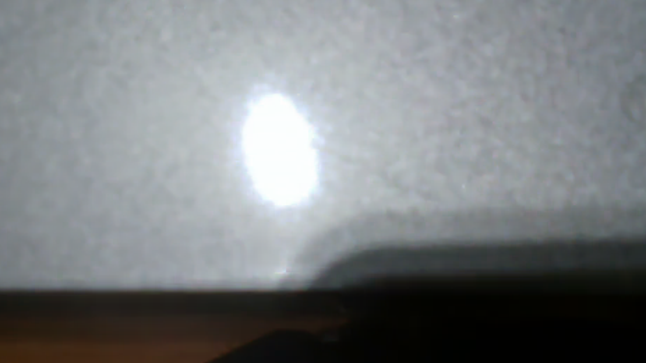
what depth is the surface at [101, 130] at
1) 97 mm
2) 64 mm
2)
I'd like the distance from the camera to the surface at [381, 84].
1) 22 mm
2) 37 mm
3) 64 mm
3)
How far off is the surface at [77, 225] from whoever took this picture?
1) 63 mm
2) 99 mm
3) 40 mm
1)
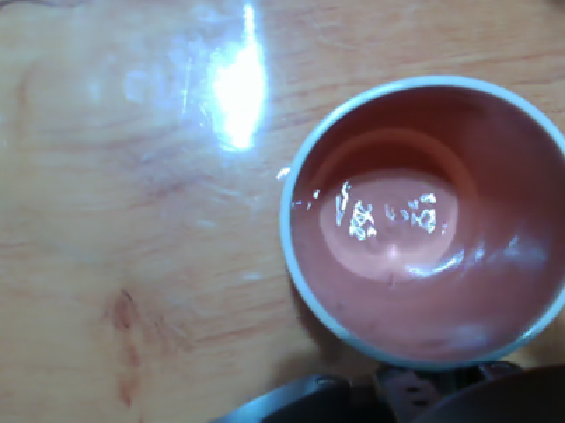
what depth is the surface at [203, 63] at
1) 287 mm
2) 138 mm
1)
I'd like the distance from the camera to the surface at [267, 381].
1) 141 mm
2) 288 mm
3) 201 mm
2)
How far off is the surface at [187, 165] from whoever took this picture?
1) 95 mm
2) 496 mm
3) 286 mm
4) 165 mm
3)
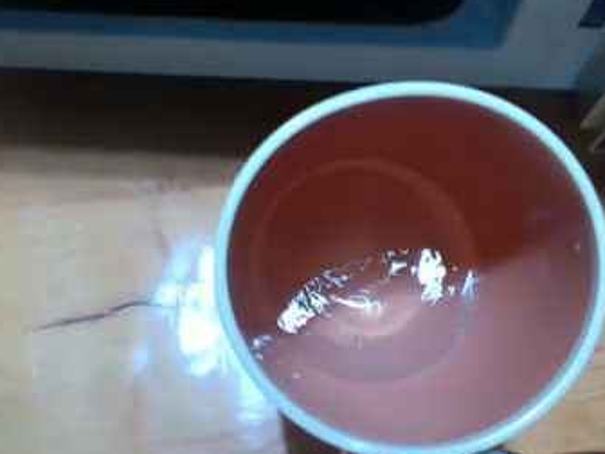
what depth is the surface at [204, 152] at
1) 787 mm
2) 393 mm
2)
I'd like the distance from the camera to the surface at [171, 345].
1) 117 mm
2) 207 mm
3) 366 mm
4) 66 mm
3)
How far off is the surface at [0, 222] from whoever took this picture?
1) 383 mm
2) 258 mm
1)
